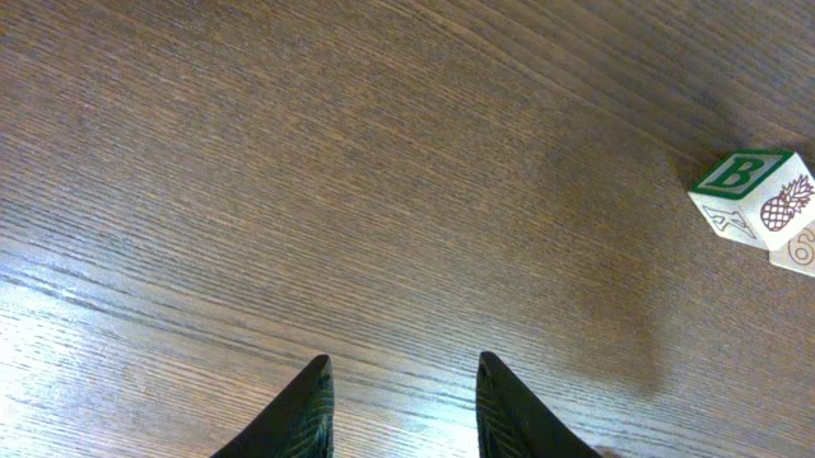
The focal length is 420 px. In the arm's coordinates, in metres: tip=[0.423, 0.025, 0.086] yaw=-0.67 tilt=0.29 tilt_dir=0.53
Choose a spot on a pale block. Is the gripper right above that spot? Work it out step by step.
Pale block: pixel (754, 195)
Going straight down, the gripper lands at: (384, 265)
Offset right in the image ≈ 0.151 m
Offset up in the image ≈ 0.035 m
Image right, in the arm's axes = (cos(yaw), sin(yaw)) = (cos(-0.67), sin(-0.67)) = (0.784, -0.621)
Image up, in the arm's axes = (-sin(yaw), cos(yaw)) = (0.621, 0.784)
Move = offset right * image right + offset up * image up = 0.151 * (0.784, -0.621) + 0.035 * (0.621, 0.784) = (0.140, -0.066) m
New position = tip + move = (0.423, 0.025) + (0.140, -0.066) = (0.563, -0.041) m
Length of the move = sqrt(0.140^2 + (-0.066)^2) = 0.155 m
Lined up (within 0.02 m)? 0.155 >= 0.02, so no
